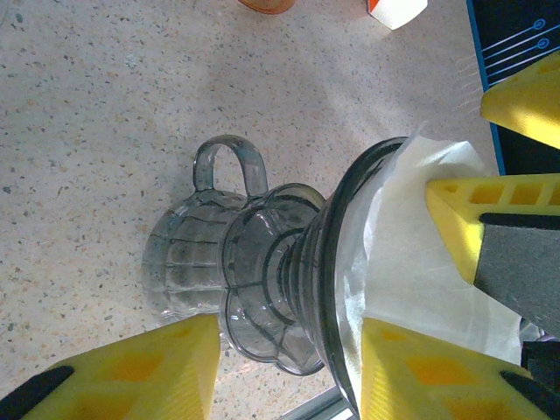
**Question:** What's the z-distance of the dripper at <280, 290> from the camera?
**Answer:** The depth is 15.3 centimeters.

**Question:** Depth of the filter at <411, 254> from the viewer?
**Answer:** It's 15.8 centimeters away.

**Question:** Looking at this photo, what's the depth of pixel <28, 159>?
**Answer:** Around 19.6 centimeters.

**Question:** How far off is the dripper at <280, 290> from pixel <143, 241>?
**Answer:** Just about 12.0 centimeters.

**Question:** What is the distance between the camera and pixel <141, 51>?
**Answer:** Approximately 24.7 centimeters.

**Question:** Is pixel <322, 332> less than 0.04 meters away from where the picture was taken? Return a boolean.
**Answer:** False

